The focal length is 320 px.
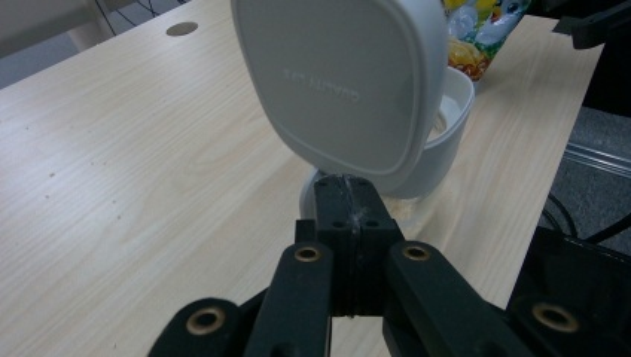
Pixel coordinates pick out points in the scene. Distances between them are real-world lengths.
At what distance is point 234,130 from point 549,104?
303 mm

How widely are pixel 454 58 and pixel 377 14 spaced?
25.0cm

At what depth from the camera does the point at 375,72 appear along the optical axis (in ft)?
0.319

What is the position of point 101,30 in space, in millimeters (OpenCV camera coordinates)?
(-910, -633, 1371)

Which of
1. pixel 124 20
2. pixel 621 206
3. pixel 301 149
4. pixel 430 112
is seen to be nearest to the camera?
pixel 430 112

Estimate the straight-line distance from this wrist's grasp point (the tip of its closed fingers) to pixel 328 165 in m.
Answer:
0.034

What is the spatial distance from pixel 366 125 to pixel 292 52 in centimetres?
3.6

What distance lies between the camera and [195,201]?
10.45 inches

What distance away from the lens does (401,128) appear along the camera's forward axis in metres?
0.107

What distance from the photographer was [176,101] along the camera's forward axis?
36.4 centimetres

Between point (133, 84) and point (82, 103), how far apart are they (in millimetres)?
60

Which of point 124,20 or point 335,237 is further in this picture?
point 124,20

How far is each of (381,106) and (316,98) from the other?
2.7 cm

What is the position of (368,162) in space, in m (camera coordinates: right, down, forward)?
(0.019, -0.005, 0.114)

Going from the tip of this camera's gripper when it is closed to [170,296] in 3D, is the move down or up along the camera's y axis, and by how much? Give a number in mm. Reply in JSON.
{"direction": "down", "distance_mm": 73}

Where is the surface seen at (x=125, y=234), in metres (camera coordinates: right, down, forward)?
(-0.146, 0.044, 0.249)

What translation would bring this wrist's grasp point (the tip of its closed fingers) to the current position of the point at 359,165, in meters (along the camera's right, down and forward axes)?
(0.006, -0.011, 0.008)

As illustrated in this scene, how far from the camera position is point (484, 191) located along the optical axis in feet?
0.804

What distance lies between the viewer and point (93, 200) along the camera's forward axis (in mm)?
275

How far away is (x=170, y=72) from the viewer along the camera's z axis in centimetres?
41.0

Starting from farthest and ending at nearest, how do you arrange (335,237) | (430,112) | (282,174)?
1. (282,174)
2. (430,112)
3. (335,237)

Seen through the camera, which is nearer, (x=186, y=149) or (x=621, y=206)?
(x=186, y=149)

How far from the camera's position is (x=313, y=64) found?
110 millimetres

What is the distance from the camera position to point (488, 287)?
0.653 ft

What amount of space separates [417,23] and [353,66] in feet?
0.081

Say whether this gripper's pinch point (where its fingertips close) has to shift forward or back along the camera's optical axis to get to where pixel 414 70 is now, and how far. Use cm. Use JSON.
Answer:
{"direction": "back", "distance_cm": 2.4}

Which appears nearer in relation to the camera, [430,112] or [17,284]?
[430,112]
